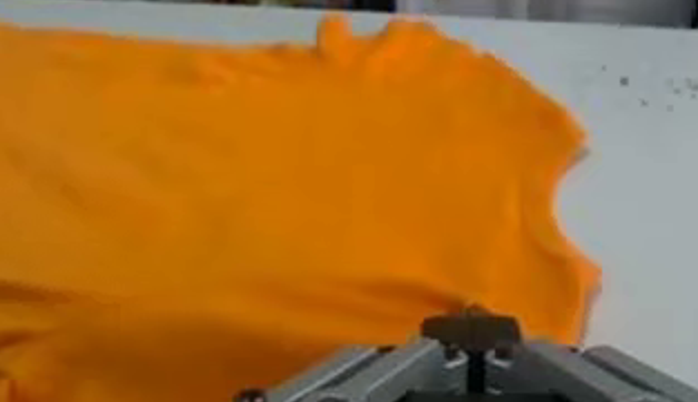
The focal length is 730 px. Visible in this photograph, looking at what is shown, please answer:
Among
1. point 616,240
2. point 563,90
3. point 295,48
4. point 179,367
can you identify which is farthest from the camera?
point 295,48

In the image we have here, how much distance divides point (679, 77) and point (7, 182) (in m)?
0.494

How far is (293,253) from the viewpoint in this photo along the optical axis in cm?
37.5

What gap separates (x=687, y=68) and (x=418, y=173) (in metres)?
0.297

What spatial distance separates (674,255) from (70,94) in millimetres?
439

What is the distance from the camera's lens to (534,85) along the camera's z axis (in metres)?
0.559

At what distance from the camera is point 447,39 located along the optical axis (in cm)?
63.9

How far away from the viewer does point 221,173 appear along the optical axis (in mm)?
453

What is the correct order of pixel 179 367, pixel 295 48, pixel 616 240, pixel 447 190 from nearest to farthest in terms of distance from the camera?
pixel 179 367 < pixel 616 240 < pixel 447 190 < pixel 295 48

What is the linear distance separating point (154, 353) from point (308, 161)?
189mm

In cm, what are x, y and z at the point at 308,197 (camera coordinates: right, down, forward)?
(-2.1, -0.3, 42.3)

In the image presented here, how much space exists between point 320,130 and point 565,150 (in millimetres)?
164

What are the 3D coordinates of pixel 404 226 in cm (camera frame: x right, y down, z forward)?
(3.1, 1.3, 39.4)

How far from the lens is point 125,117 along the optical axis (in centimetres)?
52.7

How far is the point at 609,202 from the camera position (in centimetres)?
41.2

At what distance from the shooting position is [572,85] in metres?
0.558

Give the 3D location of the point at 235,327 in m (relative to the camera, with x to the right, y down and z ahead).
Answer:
(-0.044, 0.049, 0.301)

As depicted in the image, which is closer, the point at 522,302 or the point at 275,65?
the point at 522,302

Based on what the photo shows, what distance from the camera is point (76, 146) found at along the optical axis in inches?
19.26

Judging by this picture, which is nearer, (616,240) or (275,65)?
(616,240)

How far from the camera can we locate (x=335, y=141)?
48.6 cm

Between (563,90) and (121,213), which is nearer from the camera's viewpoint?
(121,213)

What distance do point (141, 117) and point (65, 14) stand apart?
0.934 ft
